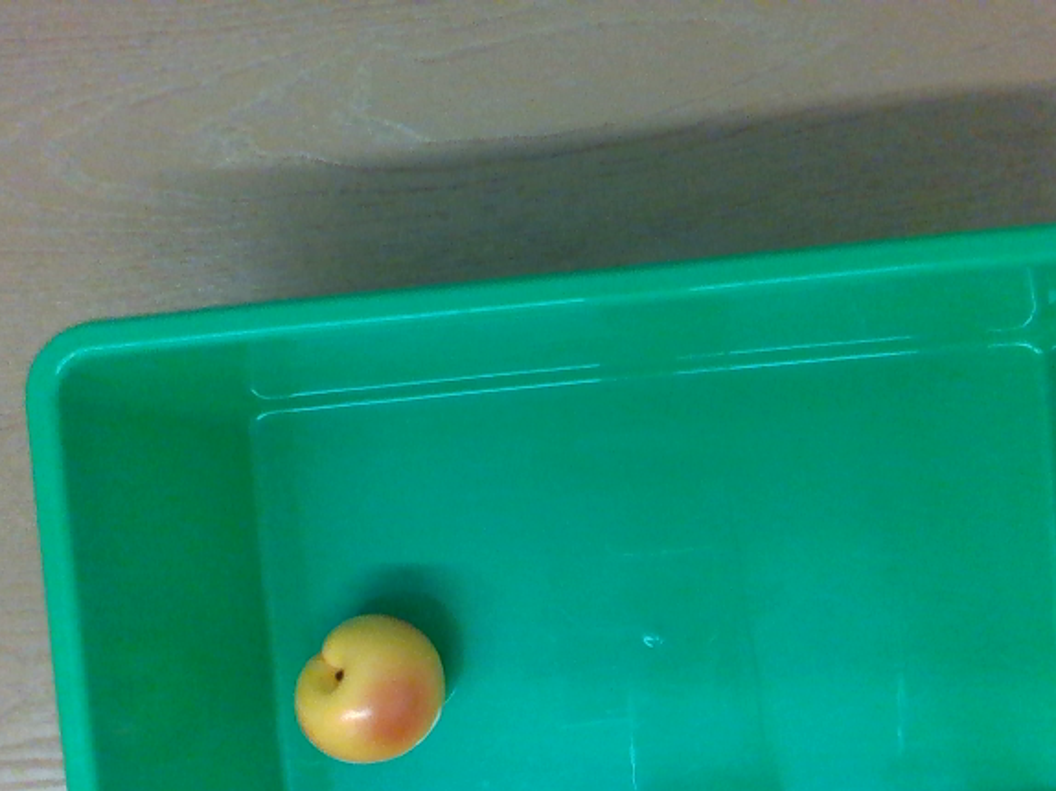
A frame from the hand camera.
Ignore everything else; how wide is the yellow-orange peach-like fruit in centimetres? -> 6.1 centimetres
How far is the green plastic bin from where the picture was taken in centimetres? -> 42.6 centimetres
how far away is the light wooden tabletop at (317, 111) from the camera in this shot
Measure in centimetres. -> 49.3 centimetres
